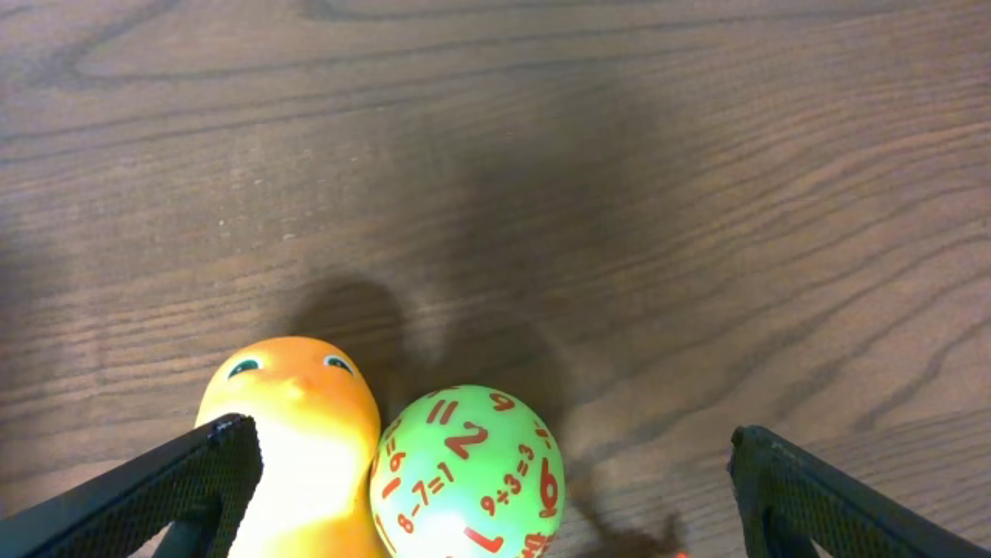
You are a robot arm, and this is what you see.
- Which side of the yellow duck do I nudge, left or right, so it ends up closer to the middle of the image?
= left
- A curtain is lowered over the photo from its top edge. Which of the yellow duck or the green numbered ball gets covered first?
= the yellow duck
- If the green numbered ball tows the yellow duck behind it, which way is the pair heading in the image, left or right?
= right
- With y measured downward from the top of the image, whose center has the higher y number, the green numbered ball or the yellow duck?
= the green numbered ball
